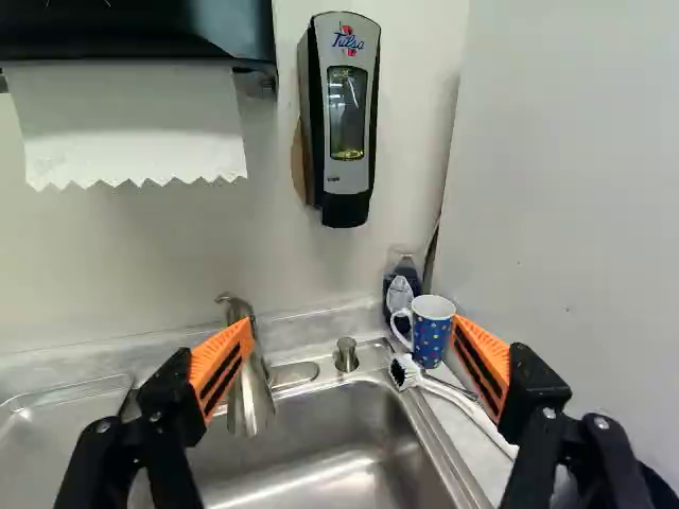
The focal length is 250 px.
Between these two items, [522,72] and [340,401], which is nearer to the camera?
[522,72]

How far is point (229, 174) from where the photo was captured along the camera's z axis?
0.926 ft

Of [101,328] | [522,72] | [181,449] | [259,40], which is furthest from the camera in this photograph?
[101,328]

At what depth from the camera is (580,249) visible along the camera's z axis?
0.289m

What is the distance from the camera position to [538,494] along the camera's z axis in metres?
0.077

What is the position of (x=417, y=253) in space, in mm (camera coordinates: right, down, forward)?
(150, -23, 558)

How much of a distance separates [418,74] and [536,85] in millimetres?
219

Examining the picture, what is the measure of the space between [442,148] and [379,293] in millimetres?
363

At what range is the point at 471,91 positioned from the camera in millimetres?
416

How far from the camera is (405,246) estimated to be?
0.568 metres

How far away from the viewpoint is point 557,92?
29.1cm

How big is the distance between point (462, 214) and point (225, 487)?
0.708 meters

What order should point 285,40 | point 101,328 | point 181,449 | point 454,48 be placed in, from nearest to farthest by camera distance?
point 181,449 → point 285,40 → point 454,48 → point 101,328

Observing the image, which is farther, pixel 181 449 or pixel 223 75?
pixel 223 75

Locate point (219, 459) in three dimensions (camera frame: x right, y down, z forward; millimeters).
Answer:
(-253, 379, 485)

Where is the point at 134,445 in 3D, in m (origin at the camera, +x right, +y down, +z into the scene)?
(-0.088, 0.074, 0.101)

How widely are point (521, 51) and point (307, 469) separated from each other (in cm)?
81.2

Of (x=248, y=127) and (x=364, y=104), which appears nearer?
(x=364, y=104)

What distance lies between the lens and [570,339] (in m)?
0.311

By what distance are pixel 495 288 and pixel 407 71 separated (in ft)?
1.355

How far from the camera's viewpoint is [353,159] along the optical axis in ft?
1.338

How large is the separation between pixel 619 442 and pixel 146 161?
0.389 m

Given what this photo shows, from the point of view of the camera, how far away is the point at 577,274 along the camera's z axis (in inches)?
11.62
